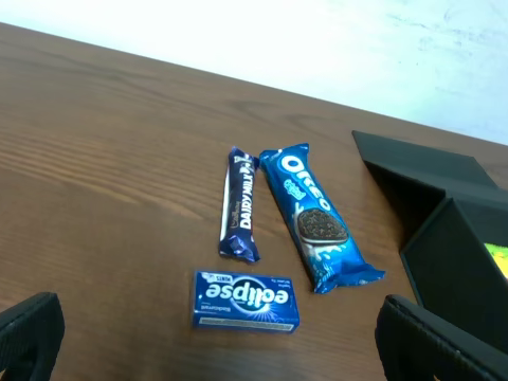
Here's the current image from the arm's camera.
If you stood where the camera is, facing the same way, which way, right or left, would you turn your head to look straight at the blue Oreo packet at pixel (338, 268)?
(A) left
(B) right
Answer: B
Which side of the blue Oreo packet at pixel (338, 268) do I nudge, right or left, so it ends up farther from the middle of the image?
(A) left
(B) right
Answer: A
